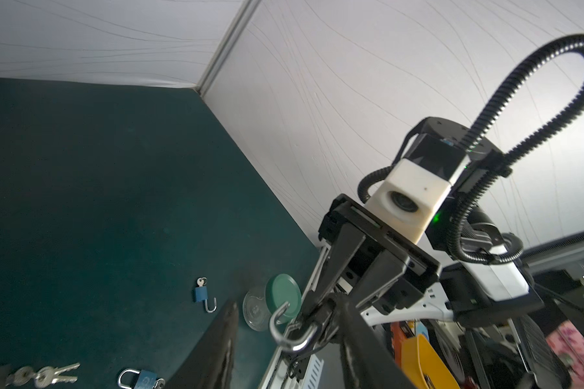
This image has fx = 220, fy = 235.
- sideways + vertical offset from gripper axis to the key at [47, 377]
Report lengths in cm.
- left 28.9 cm, then down 22.7 cm
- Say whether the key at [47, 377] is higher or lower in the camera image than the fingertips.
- lower
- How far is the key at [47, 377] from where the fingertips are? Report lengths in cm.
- around 37.7 cm
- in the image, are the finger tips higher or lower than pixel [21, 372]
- higher
